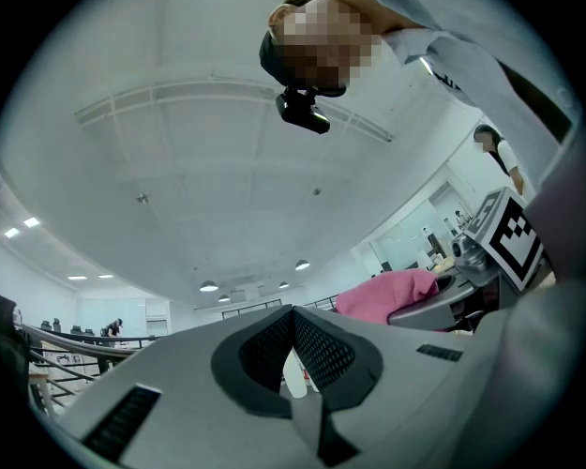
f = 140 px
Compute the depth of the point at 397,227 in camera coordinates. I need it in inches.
It's roughly 168.7 in from the lens.

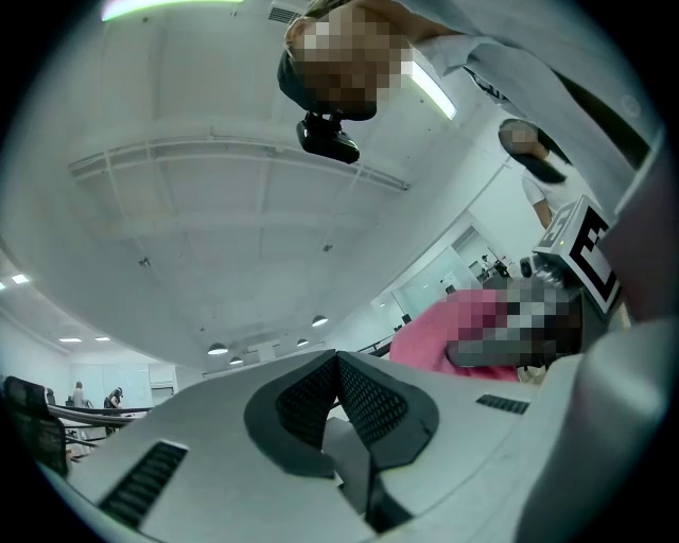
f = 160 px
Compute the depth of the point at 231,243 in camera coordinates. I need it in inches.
It's roughly 103.4 in from the lens.

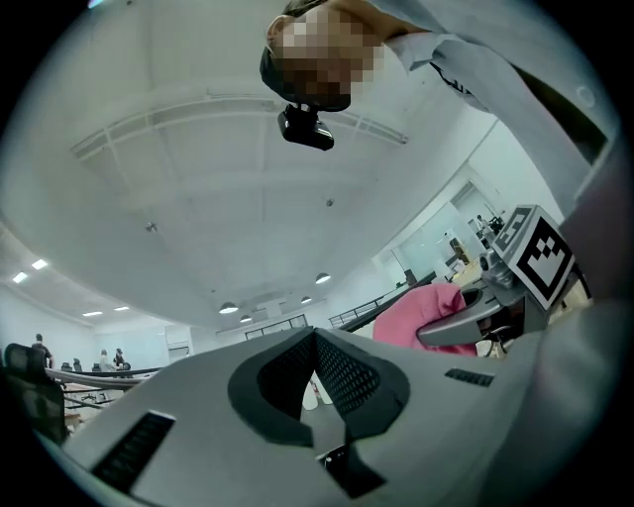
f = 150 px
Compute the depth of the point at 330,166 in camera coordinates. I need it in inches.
It's roughly 105.6 in from the lens.

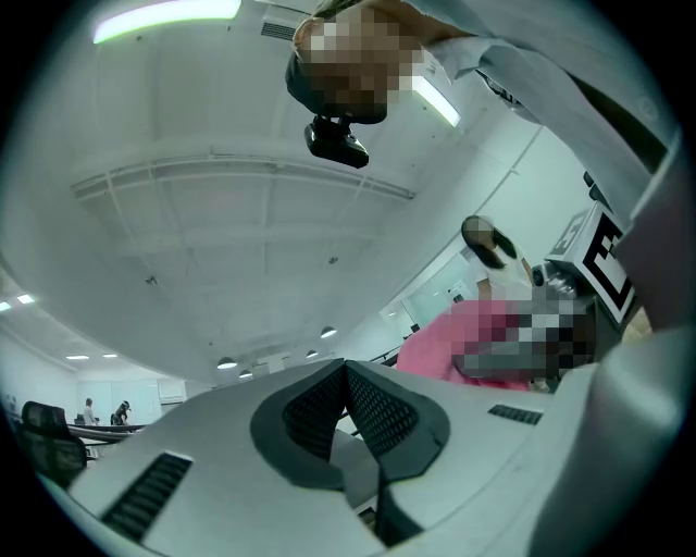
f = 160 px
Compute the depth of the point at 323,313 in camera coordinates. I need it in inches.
It's roughly 225.8 in from the lens.

